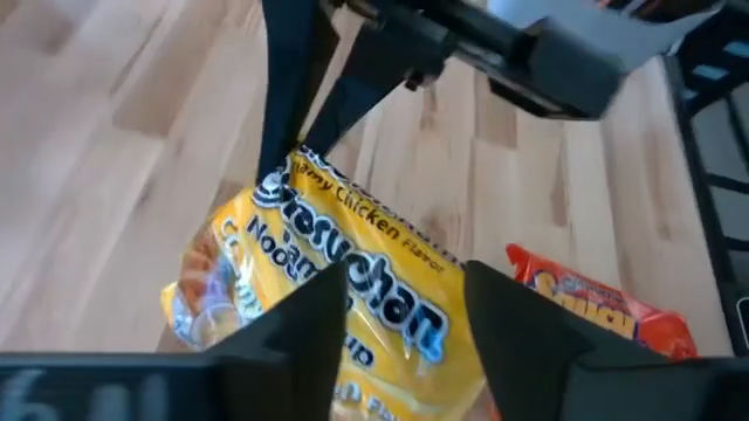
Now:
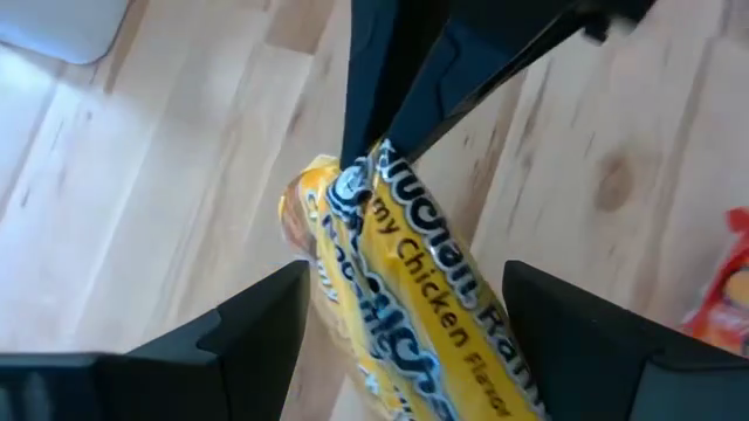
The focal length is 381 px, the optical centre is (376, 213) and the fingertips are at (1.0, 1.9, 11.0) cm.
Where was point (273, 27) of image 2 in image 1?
[121, 110]
